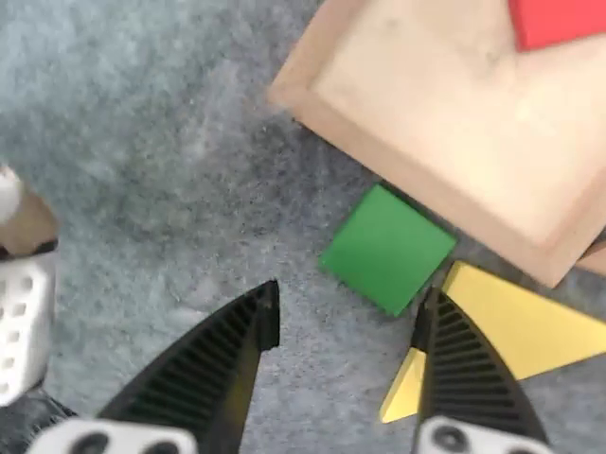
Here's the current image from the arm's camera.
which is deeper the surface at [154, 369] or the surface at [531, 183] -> Probably the surface at [531, 183].
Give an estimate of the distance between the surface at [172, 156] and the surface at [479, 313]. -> My estimate is 124 millimetres.
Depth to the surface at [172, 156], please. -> Its depth is about 155 millimetres.
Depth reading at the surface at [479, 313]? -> The depth is 152 millimetres.
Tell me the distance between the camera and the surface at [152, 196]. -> Maybe 158 millimetres.
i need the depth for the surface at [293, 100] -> The camera is 149 millimetres from the surface at [293, 100].
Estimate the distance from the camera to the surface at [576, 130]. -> The camera is 149 millimetres from the surface at [576, 130].
